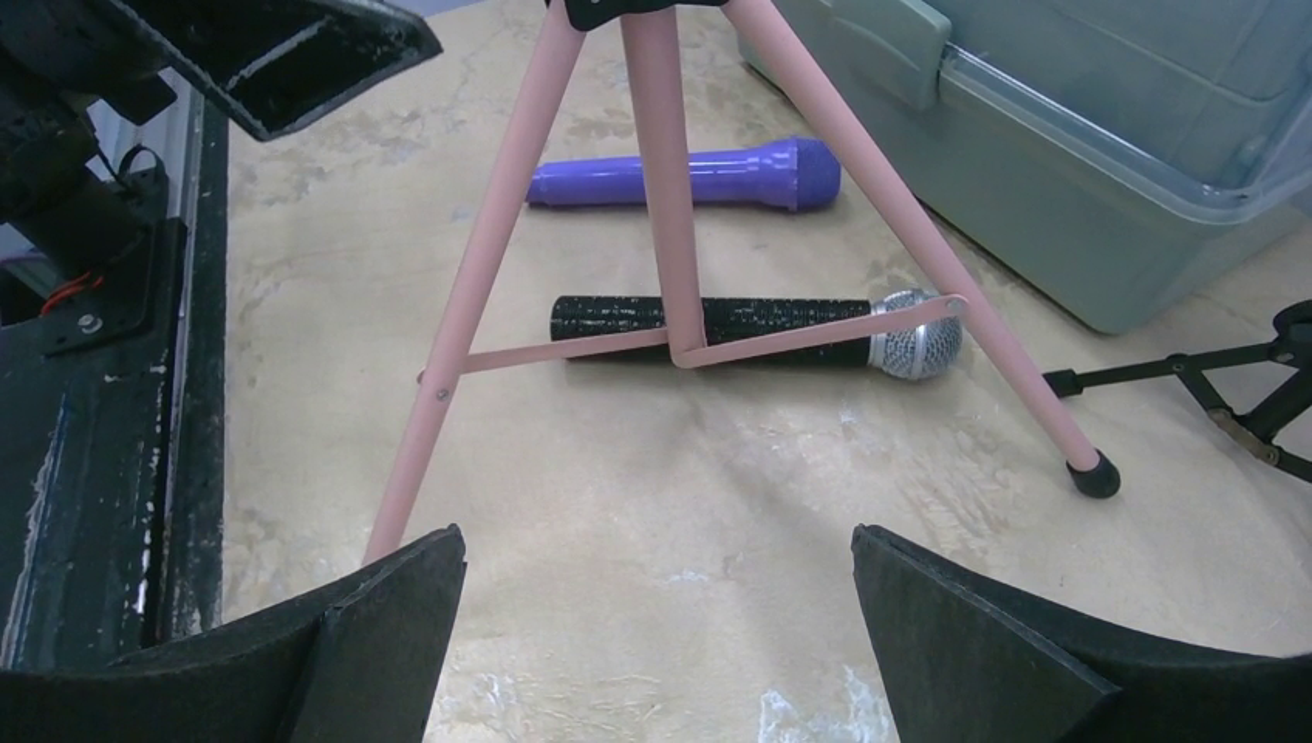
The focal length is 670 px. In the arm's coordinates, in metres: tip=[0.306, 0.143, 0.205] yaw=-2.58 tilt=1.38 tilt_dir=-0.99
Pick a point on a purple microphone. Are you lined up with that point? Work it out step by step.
Purple microphone: at (780, 174)
Spot straight below the gripper: (700, 716)
Error right in the picture ≈ 0.071 m
Error up in the picture ≈ 0.330 m
Picture right, in the arm's axes = (cos(yaw), sin(yaw)) = (cos(-2.58), sin(-2.58)) = (-0.846, -0.533)
Picture up, in the arm's axes = (-sin(yaw), cos(yaw)) = (0.533, -0.846)
Move = error right × picture right + error up × picture up = 0.071 × (-0.846, -0.533) + 0.330 × (0.533, -0.846) = (0.116, -0.317) m
New position = tip + move = (0.306, 0.143) + (0.116, -0.317) = (0.422, -0.174) m
Length of the move = √(0.116² + (-0.317)²) = 0.338 m
Lined up (within 0.02 m)? 0.338 ≥ 0.02, so no
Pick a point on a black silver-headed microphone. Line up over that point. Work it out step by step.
Black silver-headed microphone: at (913, 355)
Spot straight below the gripper: (700, 716)
Error right in the picture ≈ 0.121 m
Error up in the picture ≈ 0.162 m
Picture right, in the arm's axes = (cos(yaw), sin(yaw)) = (cos(-2.58), sin(-2.58)) = (-0.846, -0.533)
Picture up, in the arm's axes = (-sin(yaw), cos(yaw)) = (0.533, -0.846)
Move = error right × picture right + error up × picture up = 0.121 × (-0.846, -0.533) + 0.162 × (0.533, -0.846) = (-0.016, -0.202) m
New position = tip + move = (0.306, 0.143) + (-0.016, -0.202) = (0.290, -0.059) m
Length of the move = √((-0.016)² + (-0.202)²) = 0.203 m
Lined up already (within 0.02 m)? 0.203 ≥ 0.02, so no
